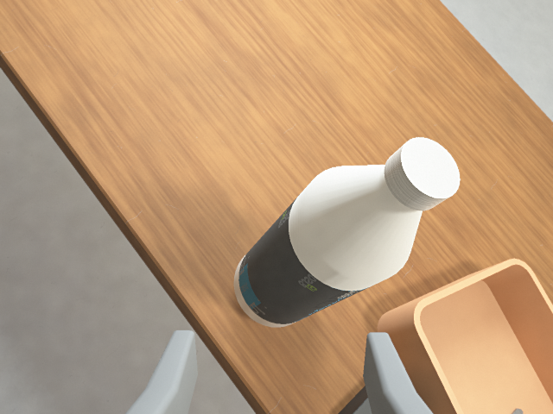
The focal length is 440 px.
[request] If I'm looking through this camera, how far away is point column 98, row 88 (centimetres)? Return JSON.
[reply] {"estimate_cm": 37.9}
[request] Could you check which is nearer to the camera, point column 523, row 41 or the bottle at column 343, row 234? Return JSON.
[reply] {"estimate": "bottle at column 343, row 234"}
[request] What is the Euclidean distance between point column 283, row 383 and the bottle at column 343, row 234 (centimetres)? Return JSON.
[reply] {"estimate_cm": 17.0}
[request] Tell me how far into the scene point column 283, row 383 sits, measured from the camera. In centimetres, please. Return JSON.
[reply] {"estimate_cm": 33.0}
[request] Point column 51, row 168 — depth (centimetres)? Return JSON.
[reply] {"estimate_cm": 100.8}
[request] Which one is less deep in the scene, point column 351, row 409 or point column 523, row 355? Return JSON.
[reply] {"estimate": "point column 351, row 409"}
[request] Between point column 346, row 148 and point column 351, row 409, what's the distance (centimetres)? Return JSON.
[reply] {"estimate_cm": 24.5}
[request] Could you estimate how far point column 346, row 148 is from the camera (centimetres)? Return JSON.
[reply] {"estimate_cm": 44.9}
